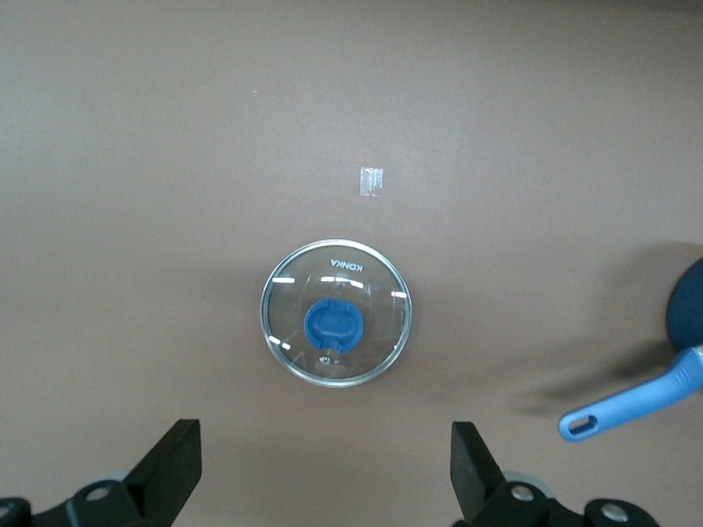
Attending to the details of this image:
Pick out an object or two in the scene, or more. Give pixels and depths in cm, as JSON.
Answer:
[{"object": "lid", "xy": [336, 328], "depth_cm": 43.8}]

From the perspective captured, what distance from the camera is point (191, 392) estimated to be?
505 millimetres

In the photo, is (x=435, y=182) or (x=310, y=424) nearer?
(x=435, y=182)

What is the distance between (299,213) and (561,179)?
29.1 cm

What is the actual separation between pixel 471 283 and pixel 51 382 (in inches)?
20.14

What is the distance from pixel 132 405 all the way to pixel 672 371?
0.585 metres

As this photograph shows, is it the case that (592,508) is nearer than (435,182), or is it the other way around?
(592,508)

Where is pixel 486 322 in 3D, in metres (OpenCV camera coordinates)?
(0.150, 0.062, 0.487)

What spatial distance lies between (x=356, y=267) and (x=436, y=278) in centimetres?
9.1

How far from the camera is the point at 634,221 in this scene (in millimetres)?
468

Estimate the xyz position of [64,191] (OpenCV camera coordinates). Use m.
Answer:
(-0.328, -0.087, 0.476)

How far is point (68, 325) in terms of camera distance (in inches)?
19.54

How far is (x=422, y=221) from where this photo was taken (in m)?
0.473

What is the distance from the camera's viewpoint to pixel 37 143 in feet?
1.539

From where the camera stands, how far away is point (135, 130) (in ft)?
1.526

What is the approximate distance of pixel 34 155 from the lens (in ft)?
1.545

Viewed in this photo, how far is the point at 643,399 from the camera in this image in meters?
0.397

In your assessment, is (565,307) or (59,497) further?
(59,497)
